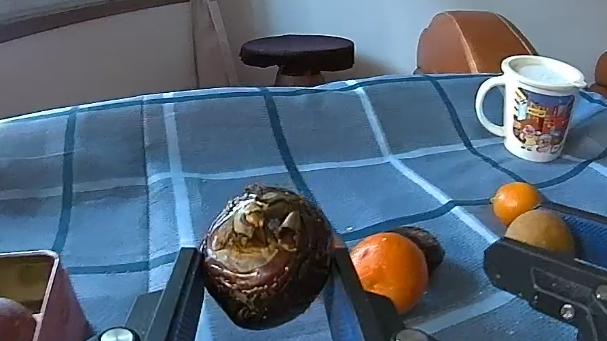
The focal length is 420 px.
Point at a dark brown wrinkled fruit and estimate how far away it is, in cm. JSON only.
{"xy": [268, 246], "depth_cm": 10.3}
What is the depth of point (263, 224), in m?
0.105
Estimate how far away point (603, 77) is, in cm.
182.3
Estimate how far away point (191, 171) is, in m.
0.372
